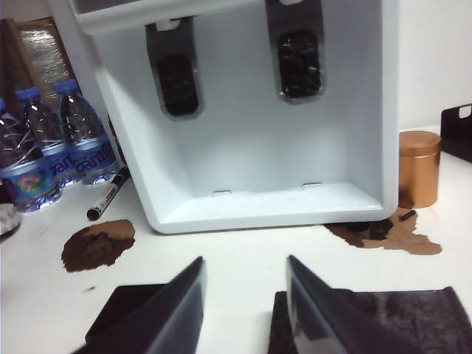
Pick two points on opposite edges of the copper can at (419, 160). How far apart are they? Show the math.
True span ≈ 7.2 cm
Endpoints: (418, 207), (420, 131)
Apparent span = √((420 - 418)² + (207 - 131)²) = 76 px
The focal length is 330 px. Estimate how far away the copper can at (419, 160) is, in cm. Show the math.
Depth = focal length · true span / apparent span = 330 · 7.2 / 76 = 31.3 cm
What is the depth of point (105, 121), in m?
0.573
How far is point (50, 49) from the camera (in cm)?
188.1
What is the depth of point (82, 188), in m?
0.559
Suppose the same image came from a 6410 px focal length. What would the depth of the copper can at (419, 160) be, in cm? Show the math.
Depth = focal length · true span / apparent span = 6410 · 7.2 / 76 = 607.3 cm
